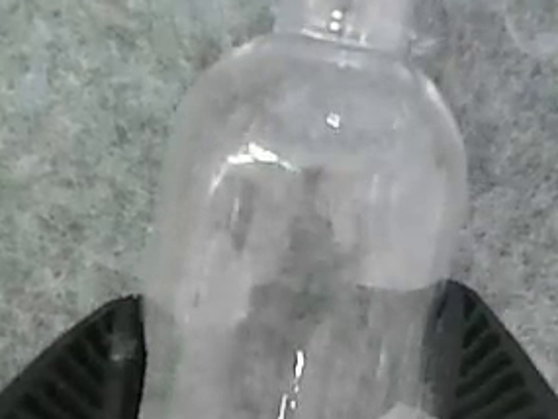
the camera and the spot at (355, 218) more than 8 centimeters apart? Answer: Yes.
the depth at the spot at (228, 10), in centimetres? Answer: 13.4 centimeters.
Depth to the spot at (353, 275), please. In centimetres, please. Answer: 13.6 centimeters.
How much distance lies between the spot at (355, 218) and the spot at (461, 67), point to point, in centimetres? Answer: 3.2 centimeters.
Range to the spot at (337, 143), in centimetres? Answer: 13.1 centimeters.
